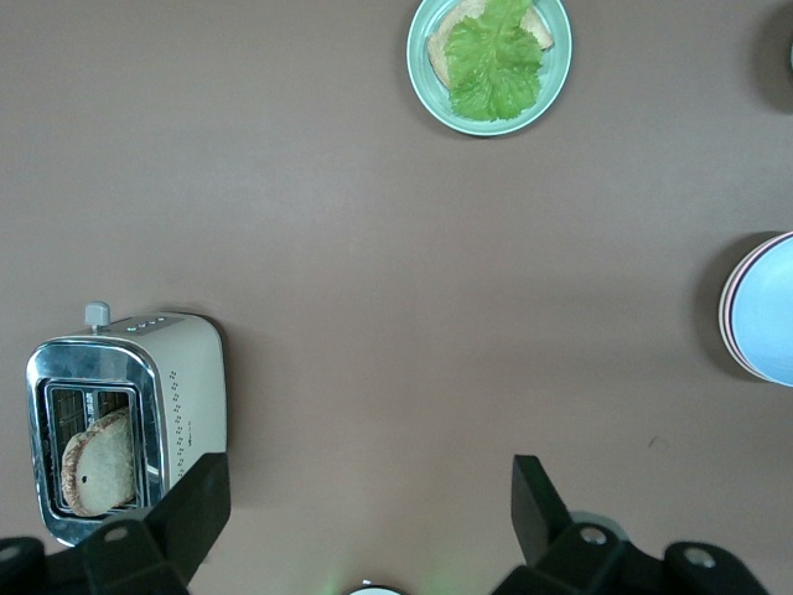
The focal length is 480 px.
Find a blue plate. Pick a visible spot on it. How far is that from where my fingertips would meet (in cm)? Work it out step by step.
Where the fingertips would meet: at (370, 484), depth ~ 16.4 cm
Blue plate: at (761, 316), depth ~ 61.1 cm
Forward = object depth - fingertip depth = 61.1 - 16.4 = 44.7 cm
Right of the fingertips ~ 47.4 cm
Down from the fingertips ~ -4.4 cm
Total distance = sqrt(forward**2 + right**2 + down**2) = sqrt(44.7**2 + 47.4**2 + (-4.4)**2) = 65.3 cm
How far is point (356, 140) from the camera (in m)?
0.623
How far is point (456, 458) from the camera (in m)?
0.681
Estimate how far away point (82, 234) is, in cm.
66.2
